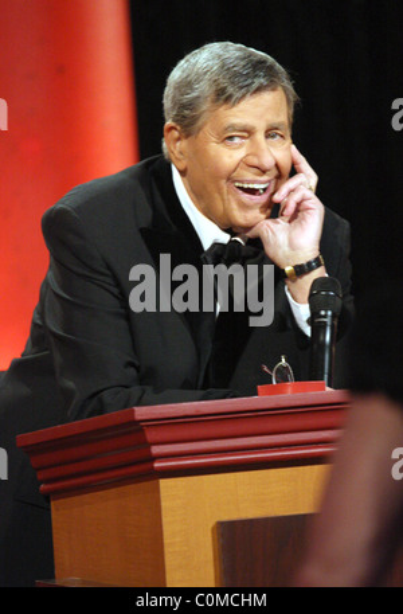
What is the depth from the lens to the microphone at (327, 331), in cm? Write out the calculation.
Edge pixels: (326, 276), (326, 386)
Actual size across the view ~ 13.5 cm
Apparent size = 386 - 276 = 110 px
Focal length ~ 6700 px
Depth = focal length * actual size / apparent size = 6700 * 13.5 / 110 = 822.3 cm
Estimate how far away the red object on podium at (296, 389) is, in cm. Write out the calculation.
Edge pixels: (257, 390), (325, 385)
Actual size across the view ~ 8.3 cm
Apparent size = sqrt((325 - 257)**2 + (390 - 385)**2) = 68 px
Depth = focal length * actual size / apparent size = 6700 * 8.3 / 68 = 817.8 cm
